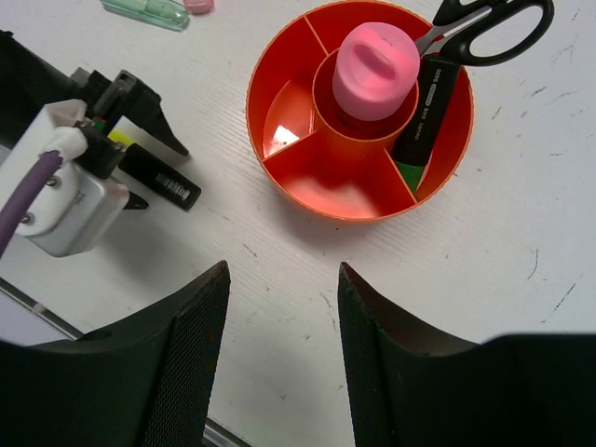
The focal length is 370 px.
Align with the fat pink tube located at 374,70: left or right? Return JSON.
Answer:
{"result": "right"}
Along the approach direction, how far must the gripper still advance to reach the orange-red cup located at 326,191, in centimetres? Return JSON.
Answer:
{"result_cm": 13.4}
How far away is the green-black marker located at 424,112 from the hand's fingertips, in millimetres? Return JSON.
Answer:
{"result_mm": 158}
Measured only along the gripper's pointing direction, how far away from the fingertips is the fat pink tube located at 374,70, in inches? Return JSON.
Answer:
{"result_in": 3.5}
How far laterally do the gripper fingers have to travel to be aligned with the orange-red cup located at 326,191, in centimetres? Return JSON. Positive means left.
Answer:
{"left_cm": -2.9}
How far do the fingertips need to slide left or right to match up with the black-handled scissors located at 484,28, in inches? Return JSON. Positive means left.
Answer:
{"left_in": -4.6}
